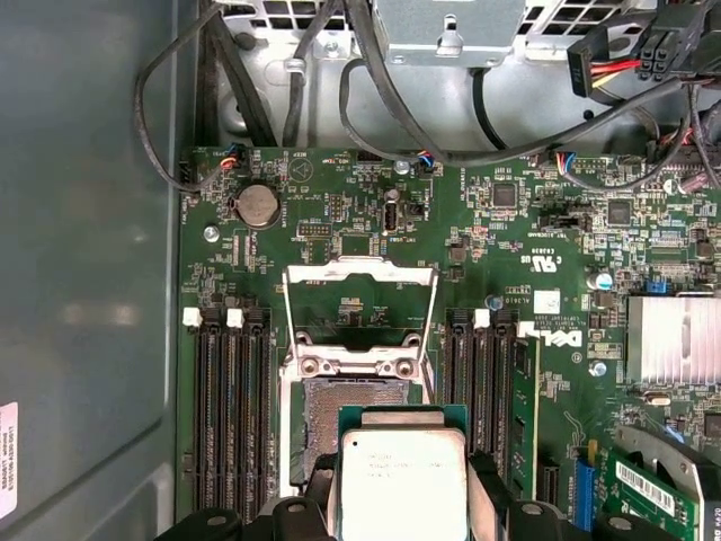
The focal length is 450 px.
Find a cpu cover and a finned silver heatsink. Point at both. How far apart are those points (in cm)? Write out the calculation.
Cpu cover: pixel (358, 295), depth: about 22.2 cm
Finned silver heatsink: pixel (673, 337), depth: about 21.1 cm
Offset across the image: about 15.1 cm
Depth offset = 22.2 - 21.1 = 1.1 cm
Total distance = sqrt(offset across the image^2 + depth offset^2) = sqrt(15.1^2 + 1.1^2) = 15.1 cm
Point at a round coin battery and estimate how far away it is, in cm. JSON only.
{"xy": [258, 204], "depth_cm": 21.6}
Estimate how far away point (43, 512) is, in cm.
13.3
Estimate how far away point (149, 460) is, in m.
0.20
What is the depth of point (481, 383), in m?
0.22
